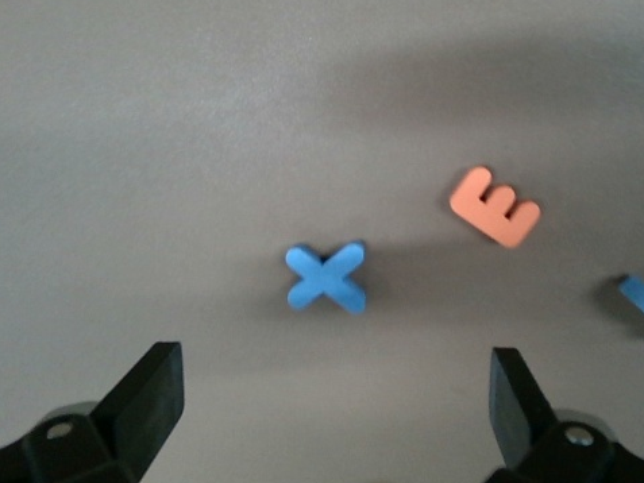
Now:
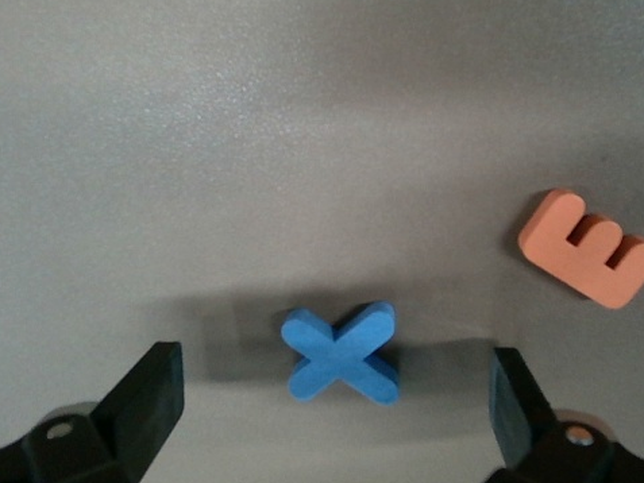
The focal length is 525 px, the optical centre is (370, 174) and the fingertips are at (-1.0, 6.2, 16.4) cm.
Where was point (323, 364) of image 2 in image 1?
[313, 282]
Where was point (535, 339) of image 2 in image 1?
[457, 267]
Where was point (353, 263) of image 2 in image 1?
[336, 216]
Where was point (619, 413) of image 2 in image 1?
[512, 326]
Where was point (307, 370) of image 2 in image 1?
[301, 287]
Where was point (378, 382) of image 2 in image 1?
[351, 294]
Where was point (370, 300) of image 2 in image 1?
[348, 239]
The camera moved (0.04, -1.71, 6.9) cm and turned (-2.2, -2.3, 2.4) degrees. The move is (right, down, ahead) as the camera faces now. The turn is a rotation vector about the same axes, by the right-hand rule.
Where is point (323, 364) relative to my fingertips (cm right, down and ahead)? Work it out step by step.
Same point in image 1: (313, 282)
Lens distortion: small
With the camera's turn undone = (313, 282) rotated by (2.2, 2.3, -2.4) degrees = (339, 263)
Parallax in y = 263 - 364 = -101 px
Pixels from centre = 263 - 174 = 89 px
Depth = (focal length * move down - pixels from centre * move ahead) / parallax = (525 * (-1.71) - 89 * 6.9) / (-101) = (-897.75 - 614.1) / (-101) = -1511.85 / (-101) = 15.0 cm
Right of the camera = (x - centre x) * depth / focal length = (323 - 370) * 15.0 / 525 = -1.3 cm
Down from the camera = (y - centre y) * depth / focal length = (364 - 174) * 15.0 / 525 = 5.4 cm
From the fingertips = (right, down, depth) - fingertips = (-1.3, 5.4, 15.0) - (-1.0, 6.2, 16.4) = (-0.3, -0.8, -1.4) cm
Between the fingers? yes
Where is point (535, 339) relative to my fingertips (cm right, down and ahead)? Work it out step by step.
Same point in image 1: (457, 267)
Lens distortion: small
With the camera's turn undone = (457, 267) rotated by (2.2, 2.3, -2.4) degrees = (482, 243)
Parallax in y = 243 - 339 = -96 px
Pixels from centre = 243 - 174 = 69 px
Depth = (focal length * move down - pixels from centre * move ahead) / parallax = (525 * (-1.71) - 69 * 6.9) / (-96) = (-897.75 - 476.1) / (-96) = -1373.85 / (-96) = 14.3 cm
Right of the camera = (x - centre x) * depth / focal length = (535 - 370) * 14.3 / 525 = 4.5 cm
Down from the camera = (y - centre y) * depth / focal length = (339 - 174) * 14.3 / 525 = 4.5 cm
From the fingertips = (right, down, depth) - fingertips = (4.5, 4.5, 14.3) - (-1.0, 6.2, 16.4) = (5.5, -1.7, -2.1) cm
Between the fingers? no
